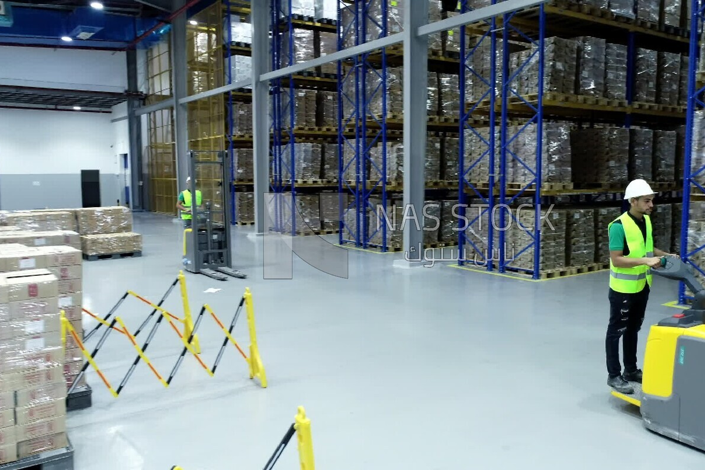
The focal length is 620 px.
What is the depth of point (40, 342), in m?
3.715
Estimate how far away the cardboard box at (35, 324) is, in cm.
371.5
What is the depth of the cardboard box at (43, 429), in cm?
372.7
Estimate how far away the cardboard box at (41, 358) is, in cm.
372.1
